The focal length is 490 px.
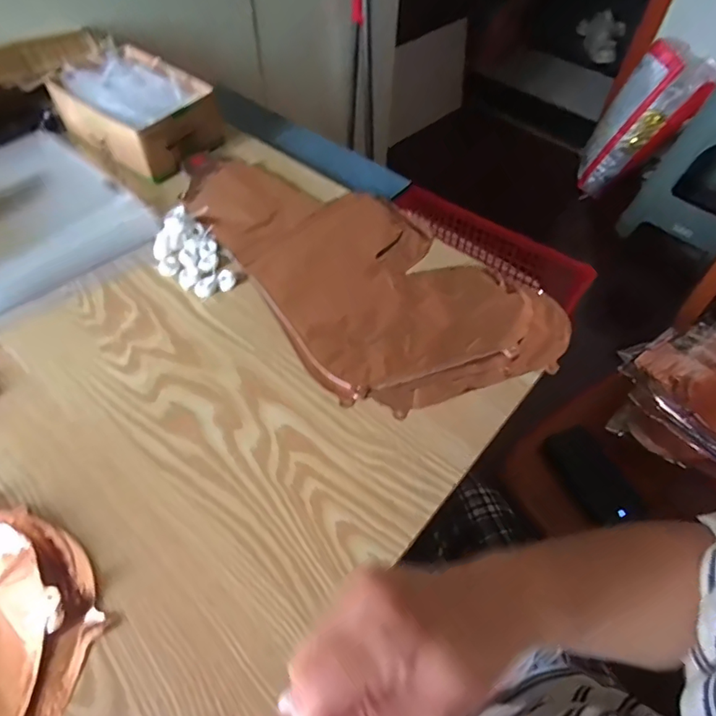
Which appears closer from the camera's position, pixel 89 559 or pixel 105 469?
pixel 89 559

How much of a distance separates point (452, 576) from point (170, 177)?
58.5 cm

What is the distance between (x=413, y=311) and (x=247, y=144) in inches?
14.21

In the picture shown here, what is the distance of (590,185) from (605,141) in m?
0.160

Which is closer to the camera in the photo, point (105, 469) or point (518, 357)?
point (105, 469)

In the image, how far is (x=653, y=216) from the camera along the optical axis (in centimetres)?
175.3

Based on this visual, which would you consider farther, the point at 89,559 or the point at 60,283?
the point at 60,283

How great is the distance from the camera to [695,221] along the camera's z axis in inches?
65.28

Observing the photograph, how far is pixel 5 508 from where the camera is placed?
14.97 inches

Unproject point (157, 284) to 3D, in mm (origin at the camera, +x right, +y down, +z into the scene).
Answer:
(-212, -78, 521)

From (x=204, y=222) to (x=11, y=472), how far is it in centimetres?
31.4

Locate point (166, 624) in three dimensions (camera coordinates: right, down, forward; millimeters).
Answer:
(-132, 183, 338)

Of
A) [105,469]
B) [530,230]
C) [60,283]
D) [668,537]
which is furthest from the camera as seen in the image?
[530,230]

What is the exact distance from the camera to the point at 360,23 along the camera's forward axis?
1114 mm

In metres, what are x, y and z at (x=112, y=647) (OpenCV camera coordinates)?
(-0.165, 0.194, 0.330)

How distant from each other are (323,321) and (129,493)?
22.6cm

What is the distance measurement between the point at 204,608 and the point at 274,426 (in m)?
0.147

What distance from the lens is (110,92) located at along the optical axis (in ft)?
2.012

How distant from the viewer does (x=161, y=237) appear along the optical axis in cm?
54.8

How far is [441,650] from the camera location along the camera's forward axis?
8.09 inches

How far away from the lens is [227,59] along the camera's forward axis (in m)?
1.021

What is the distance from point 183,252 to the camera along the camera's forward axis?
0.538 meters

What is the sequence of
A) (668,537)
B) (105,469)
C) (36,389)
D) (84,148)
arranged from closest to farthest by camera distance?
(668,537)
(105,469)
(36,389)
(84,148)
